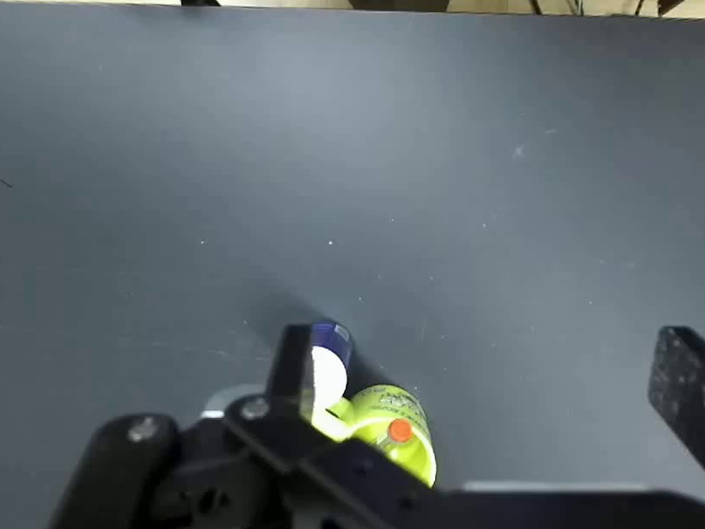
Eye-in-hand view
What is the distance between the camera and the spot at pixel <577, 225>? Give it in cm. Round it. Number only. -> 58
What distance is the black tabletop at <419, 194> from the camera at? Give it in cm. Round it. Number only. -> 58
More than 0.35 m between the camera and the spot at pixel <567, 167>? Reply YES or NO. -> YES.
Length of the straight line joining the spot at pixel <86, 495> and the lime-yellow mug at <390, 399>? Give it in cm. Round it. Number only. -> 48
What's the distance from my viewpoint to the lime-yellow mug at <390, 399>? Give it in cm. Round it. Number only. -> 56
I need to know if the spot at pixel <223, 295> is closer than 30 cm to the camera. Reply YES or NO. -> NO.
